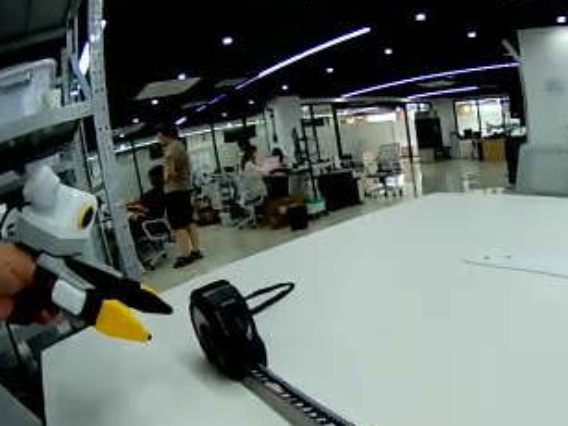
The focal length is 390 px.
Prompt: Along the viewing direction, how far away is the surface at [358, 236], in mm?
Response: 818 millimetres

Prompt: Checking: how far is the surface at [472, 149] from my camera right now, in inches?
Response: 200.9 inches

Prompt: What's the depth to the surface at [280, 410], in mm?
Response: 284 millimetres

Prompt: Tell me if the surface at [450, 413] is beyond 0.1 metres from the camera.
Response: yes

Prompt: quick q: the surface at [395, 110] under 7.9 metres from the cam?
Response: yes

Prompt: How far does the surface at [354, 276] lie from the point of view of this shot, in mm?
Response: 564 millimetres

